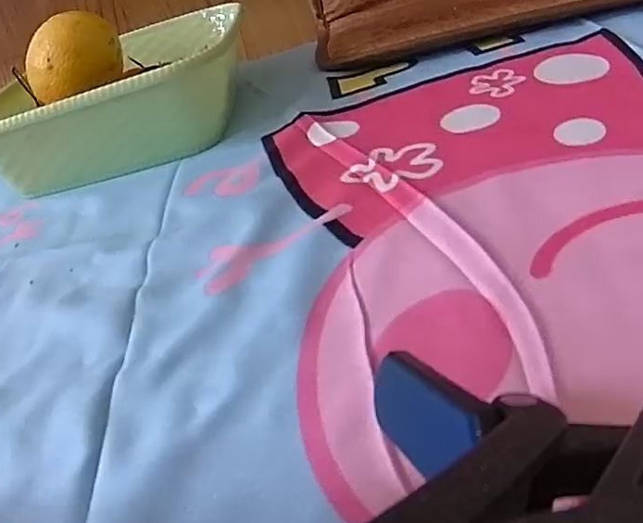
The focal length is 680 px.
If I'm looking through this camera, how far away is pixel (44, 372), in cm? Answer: Approximately 23.5 cm.
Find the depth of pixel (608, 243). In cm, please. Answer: Approximately 21.6 cm.
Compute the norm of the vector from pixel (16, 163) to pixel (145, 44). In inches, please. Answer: Approximately 6.5 in.
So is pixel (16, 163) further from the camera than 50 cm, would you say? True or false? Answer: False.
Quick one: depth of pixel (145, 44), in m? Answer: Approximately 0.477 m.
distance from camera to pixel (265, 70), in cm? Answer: Approximately 46.9 cm.
